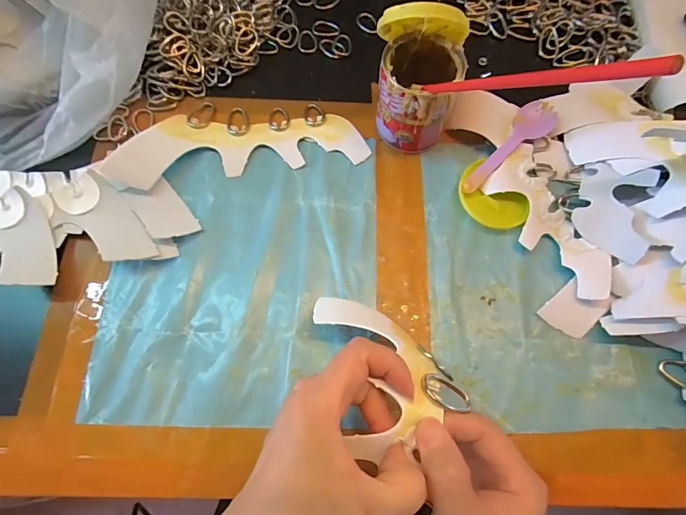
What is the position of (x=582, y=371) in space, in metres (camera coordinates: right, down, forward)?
(0.180, 0.085, 0.269)

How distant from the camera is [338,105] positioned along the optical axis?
14.05 inches

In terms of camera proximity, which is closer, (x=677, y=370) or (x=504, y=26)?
(x=677, y=370)

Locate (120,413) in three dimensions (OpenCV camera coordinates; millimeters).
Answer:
(-158, 111, 267)

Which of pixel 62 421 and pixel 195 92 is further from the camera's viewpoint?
pixel 195 92

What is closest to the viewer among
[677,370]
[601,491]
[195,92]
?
[601,491]

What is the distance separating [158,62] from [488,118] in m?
0.31

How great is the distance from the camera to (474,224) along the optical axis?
312mm

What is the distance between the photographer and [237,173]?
13.12 inches

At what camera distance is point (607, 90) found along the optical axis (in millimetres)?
337

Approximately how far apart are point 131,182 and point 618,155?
405 millimetres

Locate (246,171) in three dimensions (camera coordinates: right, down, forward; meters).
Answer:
(-0.085, -0.077, 0.335)

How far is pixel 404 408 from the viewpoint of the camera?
0.20 metres

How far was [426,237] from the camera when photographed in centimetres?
31.0

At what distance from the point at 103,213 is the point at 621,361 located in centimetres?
42.5

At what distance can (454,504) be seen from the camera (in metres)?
0.17

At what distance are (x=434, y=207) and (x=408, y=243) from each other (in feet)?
0.14

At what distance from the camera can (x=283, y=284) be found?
0.977 ft

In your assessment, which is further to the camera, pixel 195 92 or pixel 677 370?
pixel 195 92

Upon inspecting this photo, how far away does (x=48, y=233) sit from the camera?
12.06 inches

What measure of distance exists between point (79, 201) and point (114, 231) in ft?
0.14

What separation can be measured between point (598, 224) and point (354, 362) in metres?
0.24

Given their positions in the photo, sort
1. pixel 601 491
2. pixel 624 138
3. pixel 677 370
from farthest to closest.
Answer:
1. pixel 624 138
2. pixel 677 370
3. pixel 601 491
